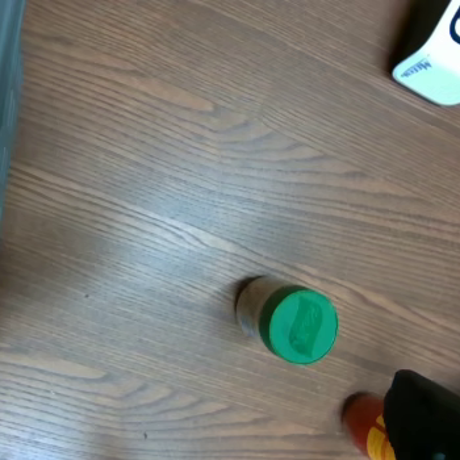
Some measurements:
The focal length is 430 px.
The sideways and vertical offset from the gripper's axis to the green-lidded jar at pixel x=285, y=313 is 3 inches right and 6 inches down.
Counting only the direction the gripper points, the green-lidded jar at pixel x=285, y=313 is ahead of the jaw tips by 9 inches.
